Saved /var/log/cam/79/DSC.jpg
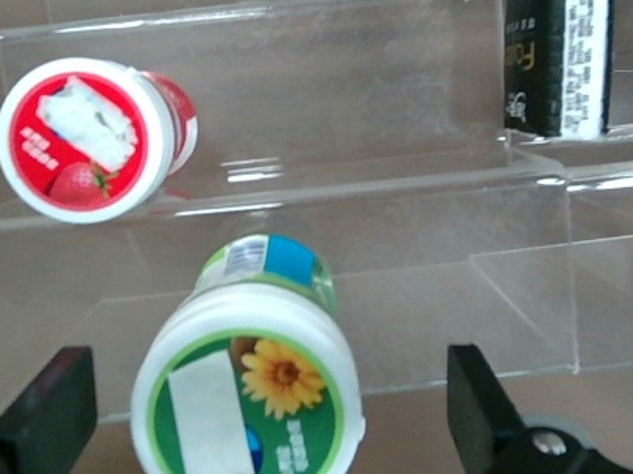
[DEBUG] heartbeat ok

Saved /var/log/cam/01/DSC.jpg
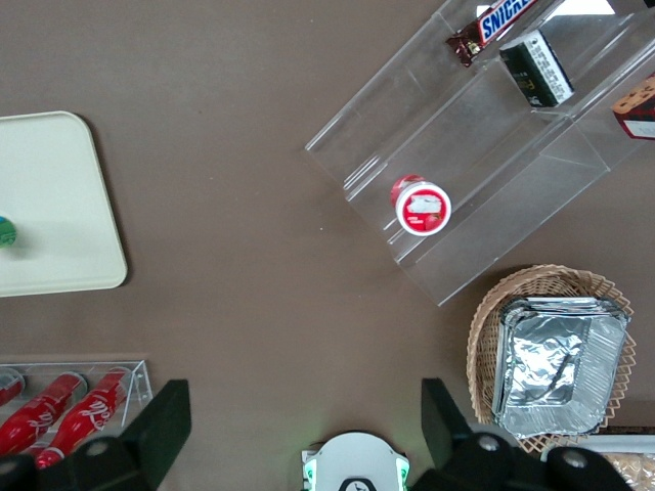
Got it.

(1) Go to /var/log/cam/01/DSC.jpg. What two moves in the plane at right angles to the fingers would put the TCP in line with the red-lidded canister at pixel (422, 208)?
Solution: right by 99 mm, up by 60 mm
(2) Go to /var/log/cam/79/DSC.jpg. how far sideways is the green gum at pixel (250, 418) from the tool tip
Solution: left by 4 mm
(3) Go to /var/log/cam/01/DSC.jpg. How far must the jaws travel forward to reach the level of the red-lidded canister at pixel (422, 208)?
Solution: 255 mm
